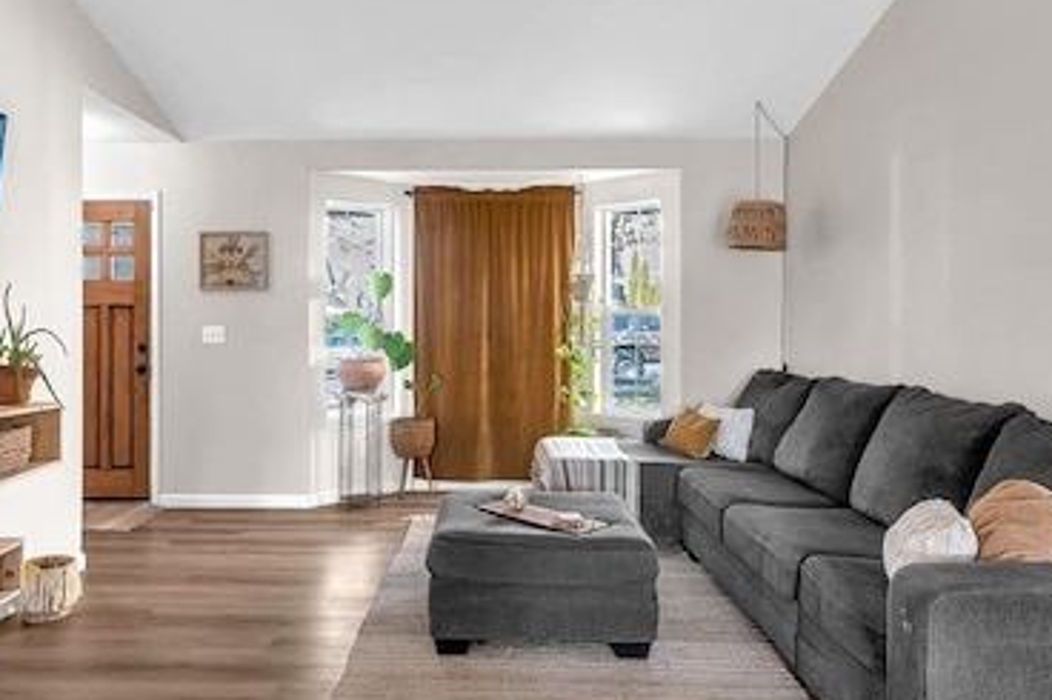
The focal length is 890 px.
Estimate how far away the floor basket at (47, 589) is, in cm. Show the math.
Endpoints: (51, 554), (51, 622)
Actual size ~ 28.2 cm
Size in the image = 622 - 554 = 68 px
Distance = focal length * actual size / size in the image = 890 * 28.2 / 68 = 369.1 cm
